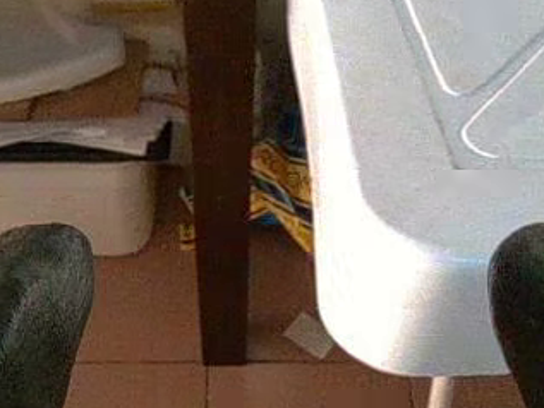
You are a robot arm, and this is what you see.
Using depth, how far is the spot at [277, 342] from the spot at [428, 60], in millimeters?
That's roughly 831 mm.

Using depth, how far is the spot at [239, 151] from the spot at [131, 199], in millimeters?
That's roughly 357 mm.

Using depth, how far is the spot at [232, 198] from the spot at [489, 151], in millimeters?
That's roughly 579 mm.

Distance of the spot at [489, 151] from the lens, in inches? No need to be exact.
Its depth is about 7 in.

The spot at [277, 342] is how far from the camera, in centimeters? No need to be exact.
Approximately 99 cm.

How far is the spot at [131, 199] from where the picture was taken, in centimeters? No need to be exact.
The depth is 100 cm.

